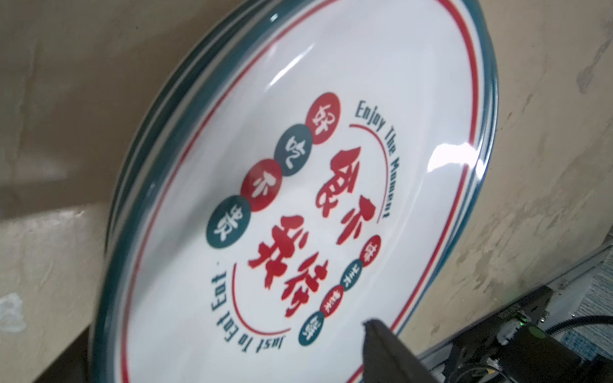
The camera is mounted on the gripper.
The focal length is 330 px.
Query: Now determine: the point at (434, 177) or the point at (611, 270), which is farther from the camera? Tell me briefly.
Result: The point at (611, 270) lies farther out.
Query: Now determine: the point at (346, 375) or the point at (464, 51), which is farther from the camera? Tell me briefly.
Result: The point at (346, 375) lies farther out.
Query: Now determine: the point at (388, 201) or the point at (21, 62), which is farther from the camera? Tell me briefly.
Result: The point at (388, 201) lies farther out.
